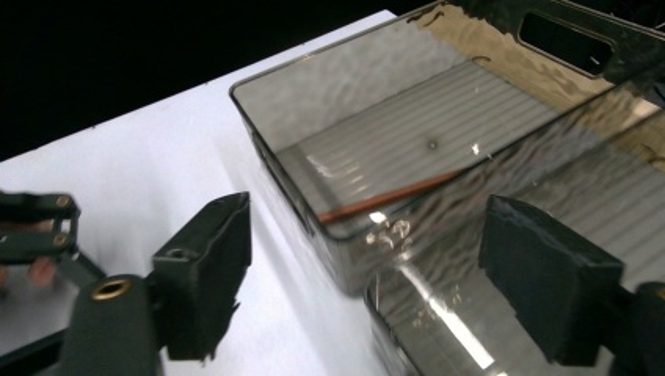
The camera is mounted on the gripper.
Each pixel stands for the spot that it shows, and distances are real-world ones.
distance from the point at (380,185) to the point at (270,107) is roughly 107 millimetres
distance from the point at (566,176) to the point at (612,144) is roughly 28 millimetres
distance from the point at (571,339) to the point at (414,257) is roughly 82 millimetres
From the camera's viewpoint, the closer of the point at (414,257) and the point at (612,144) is the point at (414,257).
